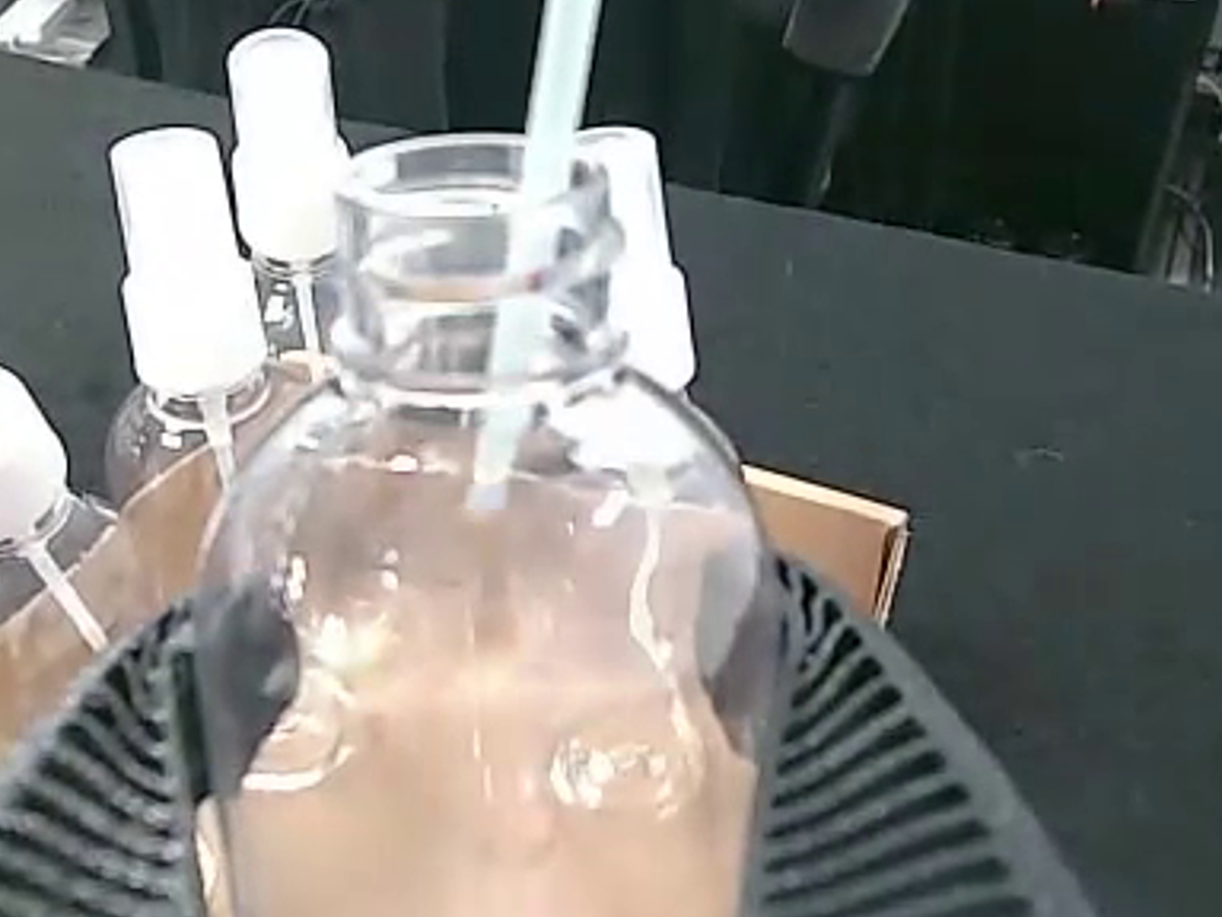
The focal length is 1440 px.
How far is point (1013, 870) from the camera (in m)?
0.088
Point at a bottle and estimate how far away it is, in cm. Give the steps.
Location: (536, 657)
Opposite edges: (294, 628), (778, 628)
Apparent size = 778 - 294 = 484 px
Physical size ≈ 3.6 cm
Depth = focal length · physical size / apparent size = 1440 · 3.6 / 484 = 10.7 cm
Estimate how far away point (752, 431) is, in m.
0.372
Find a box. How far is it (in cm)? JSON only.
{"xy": [835, 530], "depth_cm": 29.8}
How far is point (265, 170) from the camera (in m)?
0.270
